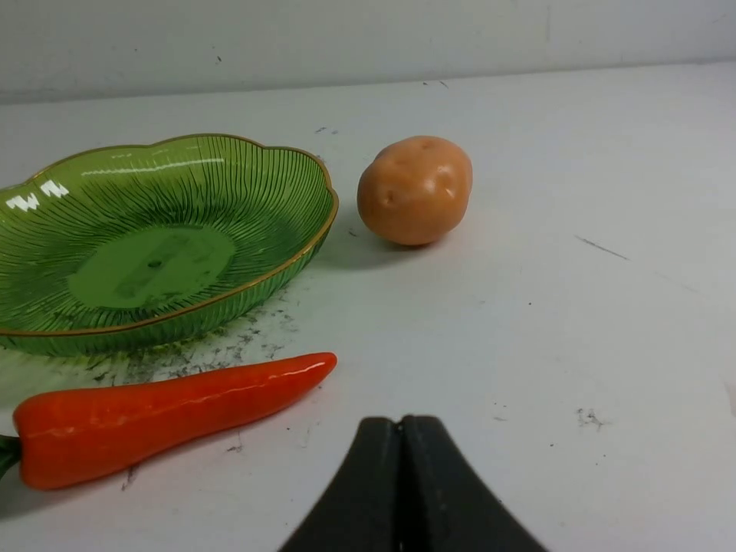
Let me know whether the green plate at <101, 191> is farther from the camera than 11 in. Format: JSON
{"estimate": true}
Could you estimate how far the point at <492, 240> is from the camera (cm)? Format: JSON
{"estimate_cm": 45.7}
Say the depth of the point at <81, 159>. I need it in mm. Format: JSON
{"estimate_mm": 535}
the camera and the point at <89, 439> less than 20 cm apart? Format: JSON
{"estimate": false}
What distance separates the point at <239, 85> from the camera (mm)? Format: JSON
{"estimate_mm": 763}
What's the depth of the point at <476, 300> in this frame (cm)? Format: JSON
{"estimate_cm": 40.3}
